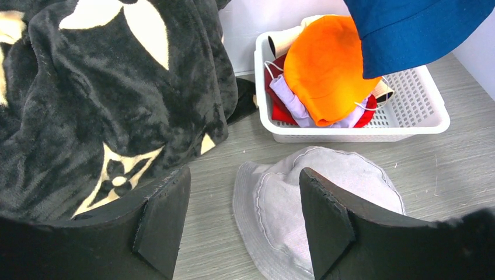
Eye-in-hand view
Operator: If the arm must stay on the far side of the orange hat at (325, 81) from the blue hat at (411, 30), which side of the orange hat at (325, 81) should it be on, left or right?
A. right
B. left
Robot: B
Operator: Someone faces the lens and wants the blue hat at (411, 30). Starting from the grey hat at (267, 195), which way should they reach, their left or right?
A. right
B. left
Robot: B
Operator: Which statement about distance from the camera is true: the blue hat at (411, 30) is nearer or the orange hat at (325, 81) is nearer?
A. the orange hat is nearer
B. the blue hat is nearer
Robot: B
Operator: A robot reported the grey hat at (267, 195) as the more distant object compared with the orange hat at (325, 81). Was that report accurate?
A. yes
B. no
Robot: B
